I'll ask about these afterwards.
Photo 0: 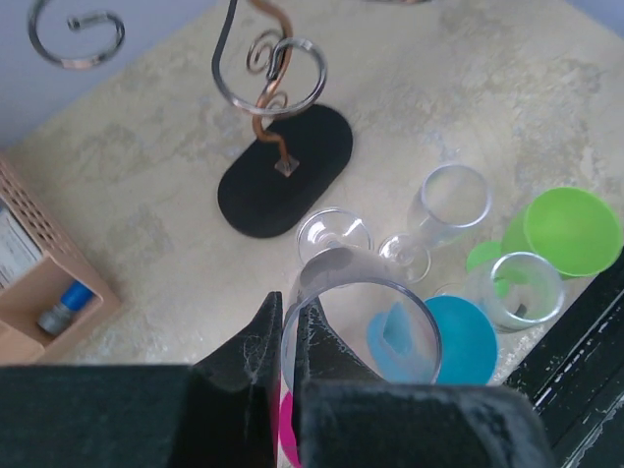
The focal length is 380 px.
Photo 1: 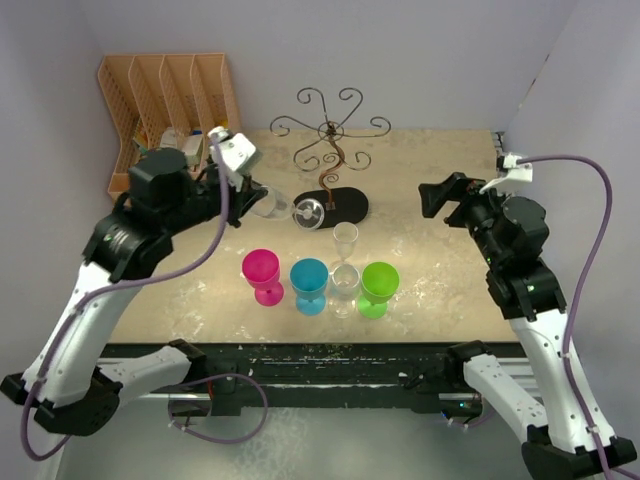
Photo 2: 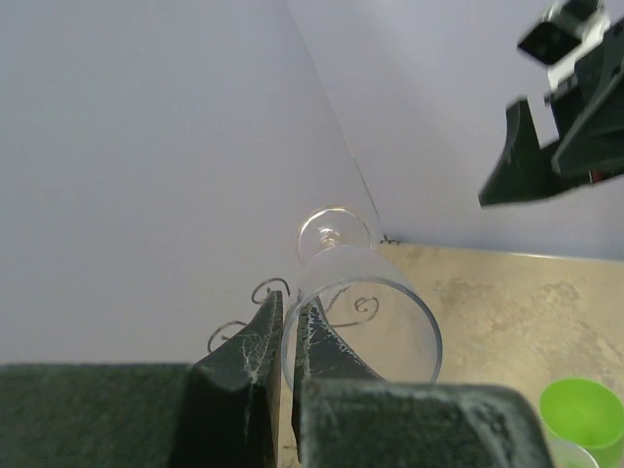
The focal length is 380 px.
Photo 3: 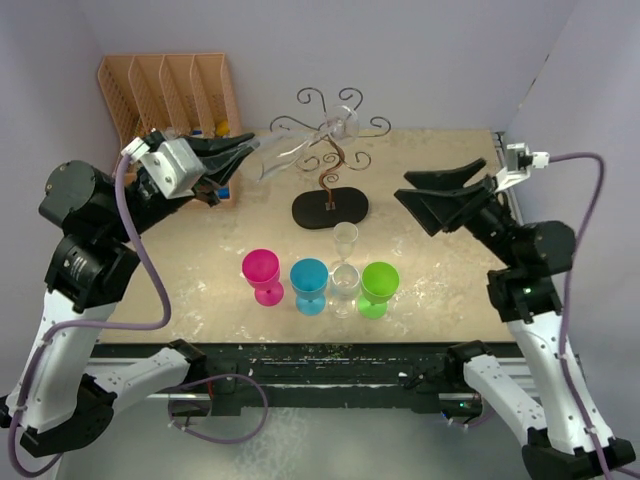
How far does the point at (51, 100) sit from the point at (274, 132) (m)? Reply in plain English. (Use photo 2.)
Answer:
The point at (274, 132) and the point at (51, 100) sit about 0.430 m from each other.
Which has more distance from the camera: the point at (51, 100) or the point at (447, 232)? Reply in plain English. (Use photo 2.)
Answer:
Of the point at (447, 232) and the point at (51, 100), the one farther from the camera is the point at (447, 232).
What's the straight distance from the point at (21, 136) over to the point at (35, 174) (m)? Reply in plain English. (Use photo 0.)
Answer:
A string stretched from the point at (21, 136) to the point at (35, 174) would measure 0.073 m.
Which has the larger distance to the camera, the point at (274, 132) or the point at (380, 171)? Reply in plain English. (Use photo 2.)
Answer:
Between the point at (380, 171) and the point at (274, 132), the one that lies farther from the camera is the point at (380, 171).
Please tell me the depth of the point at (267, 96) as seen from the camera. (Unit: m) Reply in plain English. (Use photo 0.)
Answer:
The distance from the camera to the point at (267, 96) comes out to 0.366 m.
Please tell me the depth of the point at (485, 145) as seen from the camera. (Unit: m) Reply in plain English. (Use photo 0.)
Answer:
The point at (485, 145) lies at roughly 0.543 m from the camera.
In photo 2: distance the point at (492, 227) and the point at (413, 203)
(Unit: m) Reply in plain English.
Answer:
A straight line from the point at (492, 227) to the point at (413, 203) would be 0.212 m long.
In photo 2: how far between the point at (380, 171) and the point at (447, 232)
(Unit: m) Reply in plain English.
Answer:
Measured point to point, the point at (380, 171) and the point at (447, 232) are 0.243 m apart.
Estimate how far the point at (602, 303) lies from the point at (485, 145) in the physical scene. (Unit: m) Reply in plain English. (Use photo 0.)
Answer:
The Euclidean distance from the point at (485, 145) to the point at (602, 303) measures 0.255 m.
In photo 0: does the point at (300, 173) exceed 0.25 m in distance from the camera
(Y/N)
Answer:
Y.
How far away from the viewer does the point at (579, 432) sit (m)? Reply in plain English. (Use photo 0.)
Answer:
Seen from the camera, the point at (579, 432) lies at a depth of 0.424 m.
